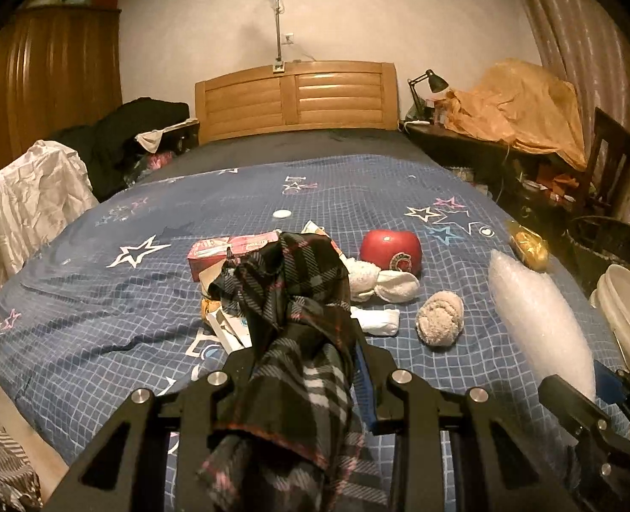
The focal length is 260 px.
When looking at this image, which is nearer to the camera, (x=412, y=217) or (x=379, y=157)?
(x=412, y=217)

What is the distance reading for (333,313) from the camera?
0.315 ft

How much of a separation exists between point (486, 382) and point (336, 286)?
191mm

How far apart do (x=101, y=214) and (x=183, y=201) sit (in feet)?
1.25

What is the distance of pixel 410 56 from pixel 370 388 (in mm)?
2116

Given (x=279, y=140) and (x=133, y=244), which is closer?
(x=133, y=244)

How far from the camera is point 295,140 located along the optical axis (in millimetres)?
1379

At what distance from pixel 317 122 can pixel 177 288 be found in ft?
5.56

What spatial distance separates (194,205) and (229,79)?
5.071 feet

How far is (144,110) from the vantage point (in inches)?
56.65

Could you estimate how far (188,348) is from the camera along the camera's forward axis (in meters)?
0.24

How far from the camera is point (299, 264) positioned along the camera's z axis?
100 mm

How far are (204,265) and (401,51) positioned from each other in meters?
2.00

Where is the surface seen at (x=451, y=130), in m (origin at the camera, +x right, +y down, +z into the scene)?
(0.846, -0.784, 1.319)

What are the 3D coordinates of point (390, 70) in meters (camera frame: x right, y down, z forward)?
(0.539, -1.329, 1.464)

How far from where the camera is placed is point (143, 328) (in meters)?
0.26

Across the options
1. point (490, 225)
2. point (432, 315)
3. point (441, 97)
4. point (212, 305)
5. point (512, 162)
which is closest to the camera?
point (432, 315)

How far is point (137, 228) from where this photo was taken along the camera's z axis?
55.0cm

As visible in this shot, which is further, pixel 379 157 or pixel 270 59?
pixel 270 59

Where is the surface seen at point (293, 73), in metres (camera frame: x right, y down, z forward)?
(-0.147, -1.312, 1.531)

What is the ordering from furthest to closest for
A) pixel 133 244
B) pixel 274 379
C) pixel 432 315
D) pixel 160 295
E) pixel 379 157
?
1. pixel 379 157
2. pixel 133 244
3. pixel 160 295
4. pixel 432 315
5. pixel 274 379

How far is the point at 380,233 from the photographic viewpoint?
0.31 metres

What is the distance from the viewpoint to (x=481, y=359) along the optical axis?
200 millimetres
